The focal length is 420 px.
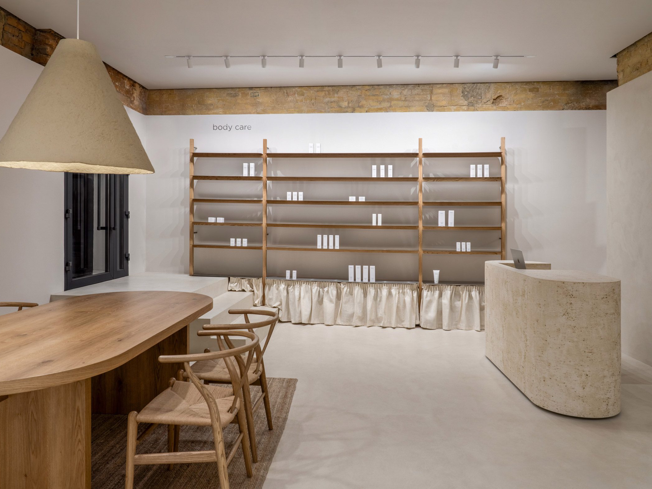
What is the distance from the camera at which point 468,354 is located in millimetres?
4240

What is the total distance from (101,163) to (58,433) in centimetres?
124

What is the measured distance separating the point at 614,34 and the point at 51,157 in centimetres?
482

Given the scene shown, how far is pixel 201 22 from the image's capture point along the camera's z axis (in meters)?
3.86

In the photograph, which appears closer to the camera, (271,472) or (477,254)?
(271,472)

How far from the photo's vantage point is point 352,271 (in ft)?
17.5

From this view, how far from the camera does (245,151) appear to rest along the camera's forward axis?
5844 mm

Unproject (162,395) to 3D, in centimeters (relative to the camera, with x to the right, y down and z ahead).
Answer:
(-78, 72, 202)

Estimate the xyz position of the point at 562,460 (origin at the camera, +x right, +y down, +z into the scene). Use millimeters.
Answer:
(1306, 1193, 2329)

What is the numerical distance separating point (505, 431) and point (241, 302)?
306cm

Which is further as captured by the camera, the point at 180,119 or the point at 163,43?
the point at 180,119

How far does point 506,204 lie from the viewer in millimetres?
5486

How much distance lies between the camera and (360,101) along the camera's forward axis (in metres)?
5.62

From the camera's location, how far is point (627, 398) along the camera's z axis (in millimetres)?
3141

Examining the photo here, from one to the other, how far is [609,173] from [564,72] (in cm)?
148

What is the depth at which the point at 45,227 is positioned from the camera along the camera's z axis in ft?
13.5

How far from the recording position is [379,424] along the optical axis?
9.07 ft

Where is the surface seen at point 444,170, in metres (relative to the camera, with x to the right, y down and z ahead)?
(1.56, -0.97, 5.54)

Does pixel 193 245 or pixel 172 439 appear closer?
pixel 172 439

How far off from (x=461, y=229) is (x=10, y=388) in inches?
189

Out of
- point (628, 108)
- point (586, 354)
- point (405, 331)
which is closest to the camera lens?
point (586, 354)

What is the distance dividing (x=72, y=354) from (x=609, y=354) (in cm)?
303

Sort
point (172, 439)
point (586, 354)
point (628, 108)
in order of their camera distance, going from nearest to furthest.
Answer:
point (172, 439) < point (586, 354) < point (628, 108)
